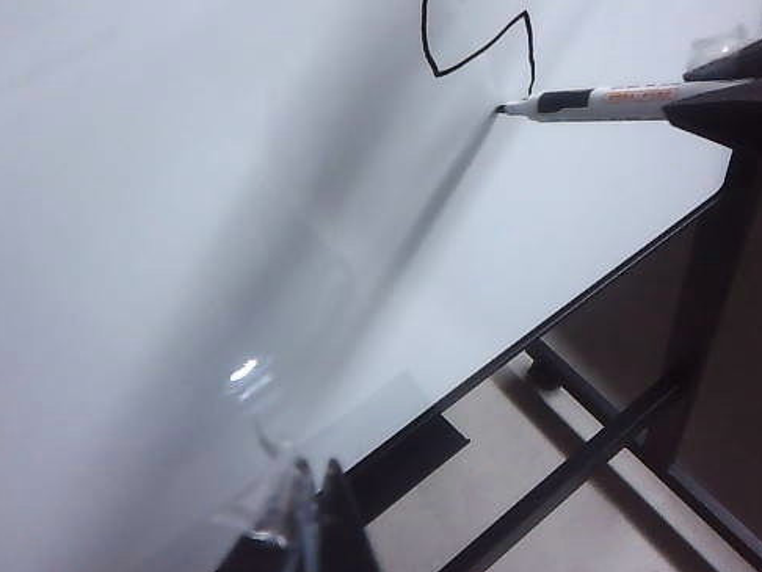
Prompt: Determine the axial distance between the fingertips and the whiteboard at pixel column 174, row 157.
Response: 6.9 in.

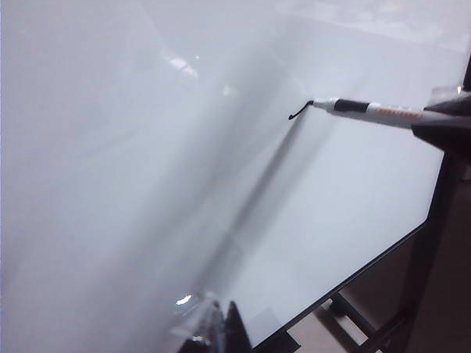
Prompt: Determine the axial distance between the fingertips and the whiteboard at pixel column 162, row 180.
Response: 6.5 in.

